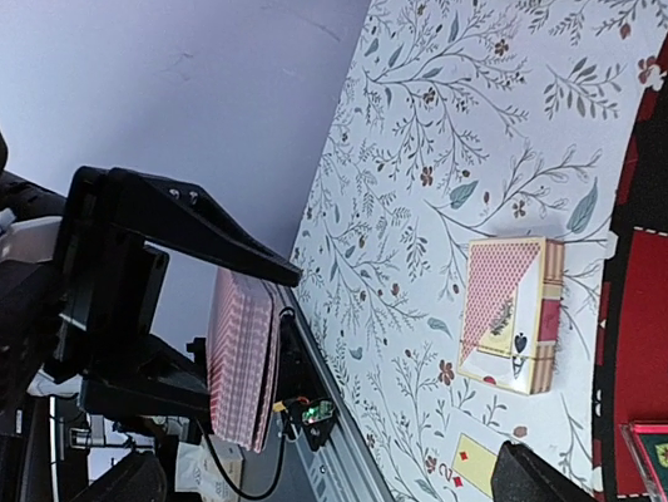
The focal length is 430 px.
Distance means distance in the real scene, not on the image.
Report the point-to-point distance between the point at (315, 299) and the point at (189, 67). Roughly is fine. approx. 35 centimeters
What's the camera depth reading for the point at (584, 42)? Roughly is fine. approx. 22 centimeters
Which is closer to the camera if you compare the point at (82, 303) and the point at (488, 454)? the point at (82, 303)
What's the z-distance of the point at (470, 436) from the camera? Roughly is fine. approx. 27 centimeters
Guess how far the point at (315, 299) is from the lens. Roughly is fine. approx. 54 centimeters
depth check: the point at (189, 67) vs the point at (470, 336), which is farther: the point at (189, 67)
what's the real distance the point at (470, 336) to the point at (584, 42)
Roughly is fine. approx. 20 centimeters
